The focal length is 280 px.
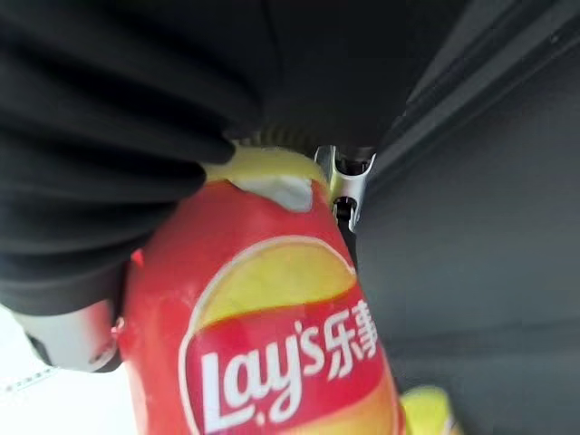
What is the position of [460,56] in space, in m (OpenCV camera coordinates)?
(0.231, -0.219, 0.355)

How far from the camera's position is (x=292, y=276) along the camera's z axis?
0.242 feet

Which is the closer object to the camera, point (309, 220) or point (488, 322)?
point (309, 220)

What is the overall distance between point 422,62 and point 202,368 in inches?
3.02

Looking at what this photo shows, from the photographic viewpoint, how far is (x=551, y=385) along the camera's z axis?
1.206ft

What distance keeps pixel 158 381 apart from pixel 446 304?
1.671ft

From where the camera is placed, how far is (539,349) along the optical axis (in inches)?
14.59

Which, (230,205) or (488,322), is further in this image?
(488,322)

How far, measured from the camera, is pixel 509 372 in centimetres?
41.0

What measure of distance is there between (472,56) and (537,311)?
12.91 inches

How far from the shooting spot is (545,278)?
0.345m

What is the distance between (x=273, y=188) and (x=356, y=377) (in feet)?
0.189

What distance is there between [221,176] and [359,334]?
0.190 feet

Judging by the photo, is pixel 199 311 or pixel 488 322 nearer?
pixel 199 311

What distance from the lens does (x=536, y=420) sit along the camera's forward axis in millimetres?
394

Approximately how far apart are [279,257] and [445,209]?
1.420ft

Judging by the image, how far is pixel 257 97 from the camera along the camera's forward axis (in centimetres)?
6.0

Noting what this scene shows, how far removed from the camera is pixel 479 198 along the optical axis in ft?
1.253

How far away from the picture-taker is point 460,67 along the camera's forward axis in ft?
1.175

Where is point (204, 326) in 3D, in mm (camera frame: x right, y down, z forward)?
(-17, 22, 67)

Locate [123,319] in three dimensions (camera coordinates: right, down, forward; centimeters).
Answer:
(-4.2, 2.4, 7.9)
